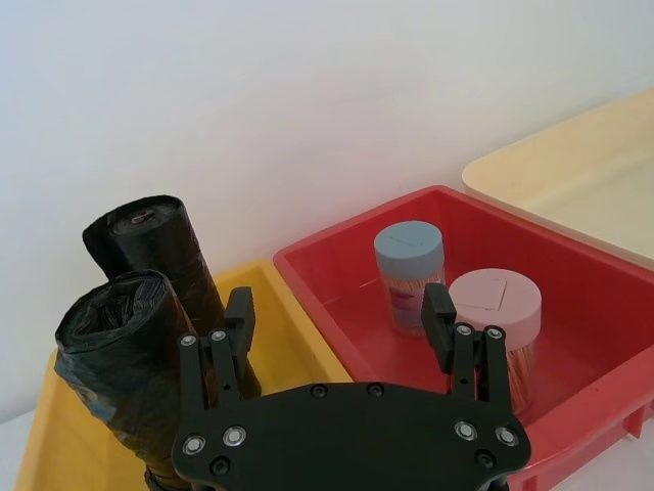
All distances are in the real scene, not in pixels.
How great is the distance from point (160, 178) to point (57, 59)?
0.330 ft

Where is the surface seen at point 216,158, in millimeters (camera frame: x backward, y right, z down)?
(-336, -92, -74)

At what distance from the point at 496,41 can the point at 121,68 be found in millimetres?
358

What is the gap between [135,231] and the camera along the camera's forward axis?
0.215m

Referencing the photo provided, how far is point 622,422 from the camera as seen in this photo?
7.96 inches

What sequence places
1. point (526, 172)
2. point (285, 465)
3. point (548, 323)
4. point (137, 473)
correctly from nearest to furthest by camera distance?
point (285, 465) < point (137, 473) < point (548, 323) < point (526, 172)

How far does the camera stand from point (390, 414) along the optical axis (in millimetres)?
112

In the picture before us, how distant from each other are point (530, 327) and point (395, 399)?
0.375ft

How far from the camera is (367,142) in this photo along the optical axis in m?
0.400

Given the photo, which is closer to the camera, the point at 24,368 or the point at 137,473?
the point at 137,473

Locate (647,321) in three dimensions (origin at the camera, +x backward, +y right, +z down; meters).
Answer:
(-0.235, 0.190, 0.044)

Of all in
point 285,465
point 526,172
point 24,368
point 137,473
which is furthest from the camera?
point 526,172

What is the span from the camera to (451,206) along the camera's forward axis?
0.384 m

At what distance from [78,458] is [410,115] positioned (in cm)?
39.7

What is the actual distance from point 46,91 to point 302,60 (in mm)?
191

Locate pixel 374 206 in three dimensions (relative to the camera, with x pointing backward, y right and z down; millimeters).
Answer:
(-433, 52, -44)

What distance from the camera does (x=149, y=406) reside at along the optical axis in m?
0.148

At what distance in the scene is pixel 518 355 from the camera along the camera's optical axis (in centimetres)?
20.7

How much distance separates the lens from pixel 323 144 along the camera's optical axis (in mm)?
379

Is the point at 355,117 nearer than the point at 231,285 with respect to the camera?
No

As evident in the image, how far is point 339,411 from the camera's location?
11.3cm

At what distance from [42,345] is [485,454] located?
37.0 centimetres

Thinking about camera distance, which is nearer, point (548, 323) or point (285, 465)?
point (285, 465)
